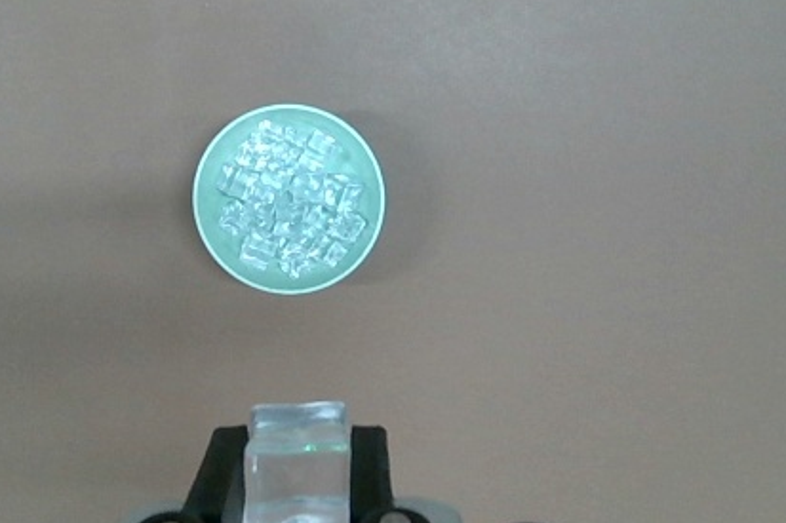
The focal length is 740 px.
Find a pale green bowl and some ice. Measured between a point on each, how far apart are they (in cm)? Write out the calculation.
Pale green bowl: pixel (353, 158), depth ~ 54.6 cm
Ice: pixel (297, 451), depth ~ 14.0 cm
Difference across the image ~ 7.9 cm
Depth difference = 54.6 - 14.0 = 40.6 cm
Straight-line distance = sqrt(difference across the image**2 + depth difference**2) = sqrt(7.9**2 + 40.6**2) = 41.4 cm
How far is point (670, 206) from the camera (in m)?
0.570
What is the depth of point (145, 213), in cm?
57.1
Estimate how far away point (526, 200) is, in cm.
57.0
